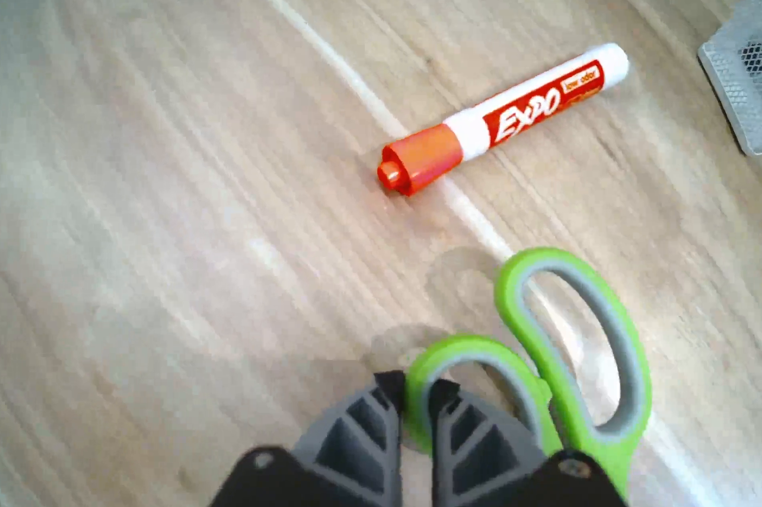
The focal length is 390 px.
Query: For someone facing the lens head-on, which arm, right or left, would have to reach across their body to touch the scissors?
Result: right
Query: Trimming one side off the image so that the scissors stays in, which side goes, the right or left?
Result: left
